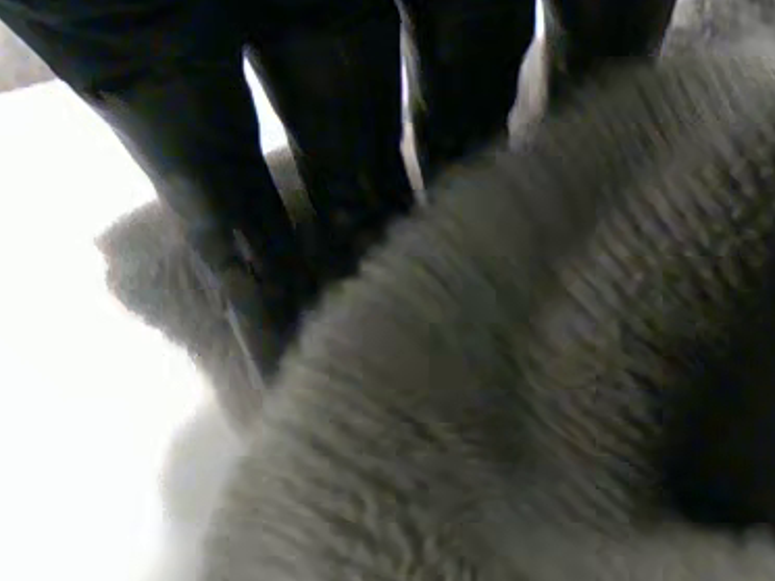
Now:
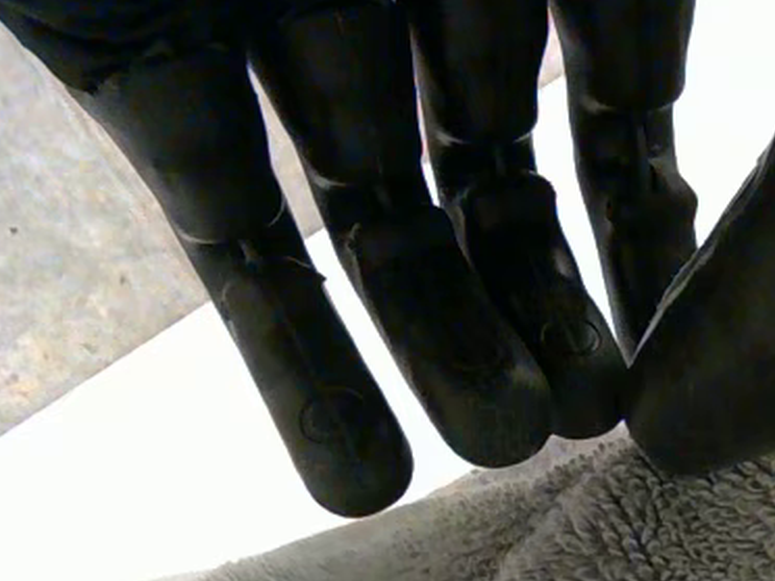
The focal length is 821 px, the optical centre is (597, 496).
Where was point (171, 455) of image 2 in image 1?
out of view
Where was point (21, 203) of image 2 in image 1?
out of view
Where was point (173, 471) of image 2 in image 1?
out of view
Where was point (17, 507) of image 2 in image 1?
out of view
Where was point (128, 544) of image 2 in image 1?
out of view
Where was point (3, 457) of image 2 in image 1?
out of view
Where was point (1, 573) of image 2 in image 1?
out of view
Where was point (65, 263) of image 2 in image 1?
out of view
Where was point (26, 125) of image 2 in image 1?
out of view
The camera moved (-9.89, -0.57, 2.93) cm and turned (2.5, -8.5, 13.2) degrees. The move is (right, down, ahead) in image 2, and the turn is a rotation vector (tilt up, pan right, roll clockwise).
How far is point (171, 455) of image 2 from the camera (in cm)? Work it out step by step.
In image 1: out of view, so can't triangulate
Depth by eye ≈ 38.6 cm
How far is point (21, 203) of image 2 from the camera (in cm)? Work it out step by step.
In image 1: out of view, so can't triangulate
Depth by eye ≈ 45.2 cm
